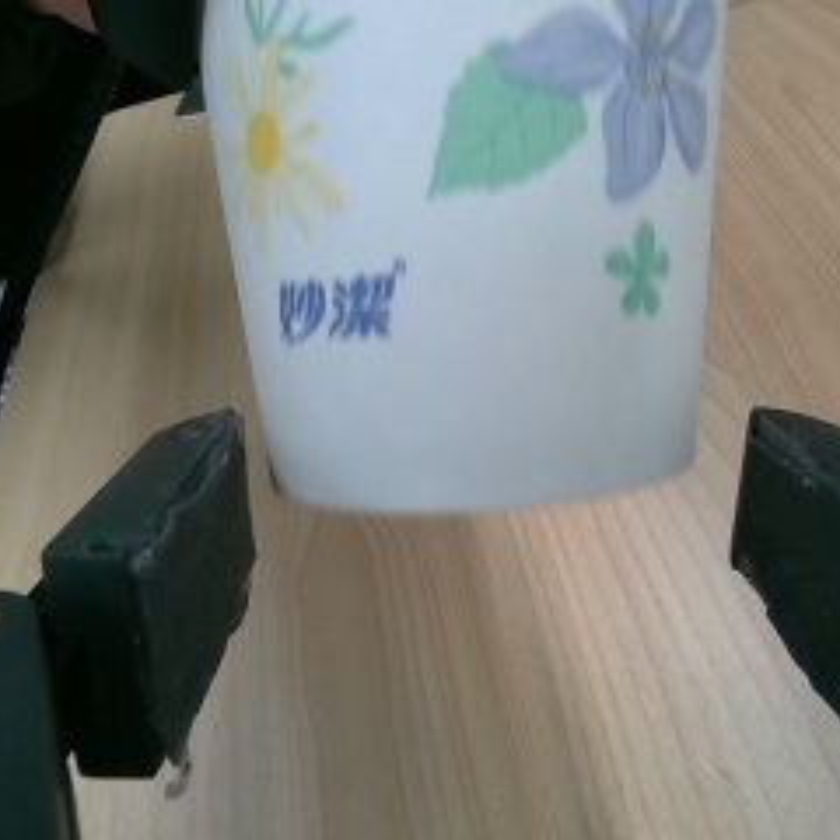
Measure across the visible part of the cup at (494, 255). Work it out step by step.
Physical size: about 5.3 cm
Opposite edges: (232, 255), (708, 255)
Size in the image = 708 - 232 = 476 px
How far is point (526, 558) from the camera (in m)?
0.211
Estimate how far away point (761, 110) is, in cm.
32.7
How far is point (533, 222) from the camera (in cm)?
7.3
